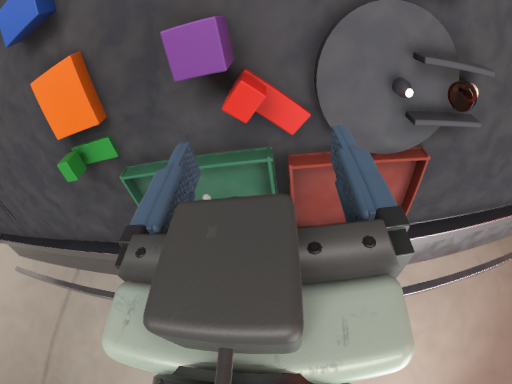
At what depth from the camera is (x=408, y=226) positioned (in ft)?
0.250

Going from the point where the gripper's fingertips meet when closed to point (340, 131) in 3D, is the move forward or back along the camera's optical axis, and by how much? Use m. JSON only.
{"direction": "back", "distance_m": 0.023}

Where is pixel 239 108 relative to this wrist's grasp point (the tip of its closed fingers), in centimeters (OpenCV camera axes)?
(-1.9, -4.8, 4.7)

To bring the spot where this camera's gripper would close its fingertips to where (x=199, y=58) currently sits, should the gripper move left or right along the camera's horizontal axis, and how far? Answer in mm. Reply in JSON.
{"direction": "left", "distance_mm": 51}

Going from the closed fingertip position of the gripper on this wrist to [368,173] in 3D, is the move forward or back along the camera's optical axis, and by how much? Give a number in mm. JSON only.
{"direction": "back", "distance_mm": 54}

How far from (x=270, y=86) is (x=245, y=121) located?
0.173 feet

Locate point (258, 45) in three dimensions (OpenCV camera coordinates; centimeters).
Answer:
(0.3, -14.7, 20.2)

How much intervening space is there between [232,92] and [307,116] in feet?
0.315

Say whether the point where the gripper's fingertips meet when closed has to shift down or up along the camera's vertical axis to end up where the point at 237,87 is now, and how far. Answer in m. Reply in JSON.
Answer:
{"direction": "up", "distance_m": 0.063}

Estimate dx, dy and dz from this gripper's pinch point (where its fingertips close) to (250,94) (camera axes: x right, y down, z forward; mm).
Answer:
(-9, -57, 37)

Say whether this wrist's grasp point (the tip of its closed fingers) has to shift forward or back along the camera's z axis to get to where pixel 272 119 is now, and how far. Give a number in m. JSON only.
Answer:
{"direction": "forward", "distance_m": 0.097}

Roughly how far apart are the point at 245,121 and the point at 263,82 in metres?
0.052

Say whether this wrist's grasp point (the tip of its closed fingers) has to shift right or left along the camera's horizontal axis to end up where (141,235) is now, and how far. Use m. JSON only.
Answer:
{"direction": "left", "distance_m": 0.049}

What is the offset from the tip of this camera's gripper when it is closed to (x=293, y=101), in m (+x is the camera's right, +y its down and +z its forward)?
(0.037, -0.070, 0.082)

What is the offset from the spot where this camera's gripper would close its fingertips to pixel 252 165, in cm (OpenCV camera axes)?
(-0.8, -0.6, 14.8)

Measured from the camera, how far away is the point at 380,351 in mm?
41

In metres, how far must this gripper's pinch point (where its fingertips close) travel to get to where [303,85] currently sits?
0.124

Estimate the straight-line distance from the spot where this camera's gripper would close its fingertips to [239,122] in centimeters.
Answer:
12.4

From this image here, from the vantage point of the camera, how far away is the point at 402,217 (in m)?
0.079

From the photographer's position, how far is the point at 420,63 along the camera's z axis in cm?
17.8
